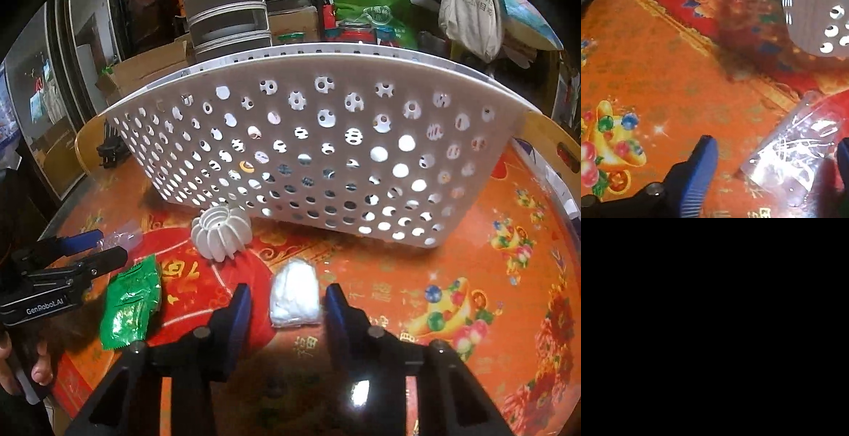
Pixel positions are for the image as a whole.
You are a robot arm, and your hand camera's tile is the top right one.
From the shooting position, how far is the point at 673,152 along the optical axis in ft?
0.479

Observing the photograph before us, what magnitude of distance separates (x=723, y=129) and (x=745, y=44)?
0.076 m

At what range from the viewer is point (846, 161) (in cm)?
9.6

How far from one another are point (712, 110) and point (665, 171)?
0.161 feet

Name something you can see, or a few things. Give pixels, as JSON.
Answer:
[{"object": "clear bag", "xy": [795, 156]}]

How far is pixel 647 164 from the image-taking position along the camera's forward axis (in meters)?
0.144

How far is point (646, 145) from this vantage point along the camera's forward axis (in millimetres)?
151

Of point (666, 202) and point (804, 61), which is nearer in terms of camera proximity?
point (666, 202)

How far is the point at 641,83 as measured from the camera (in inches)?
7.06

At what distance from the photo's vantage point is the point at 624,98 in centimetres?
17.3

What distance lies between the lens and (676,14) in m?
0.223

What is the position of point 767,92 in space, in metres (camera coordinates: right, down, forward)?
(0.035, -0.011, 0.160)

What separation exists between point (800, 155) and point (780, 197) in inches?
1.10

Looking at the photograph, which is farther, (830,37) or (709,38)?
(709,38)

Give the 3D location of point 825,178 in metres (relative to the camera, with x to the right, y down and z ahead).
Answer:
(0.059, 0.040, 0.123)

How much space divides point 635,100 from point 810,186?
127mm

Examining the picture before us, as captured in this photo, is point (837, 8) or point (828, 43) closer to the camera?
point (837, 8)

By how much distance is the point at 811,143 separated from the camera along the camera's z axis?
135mm
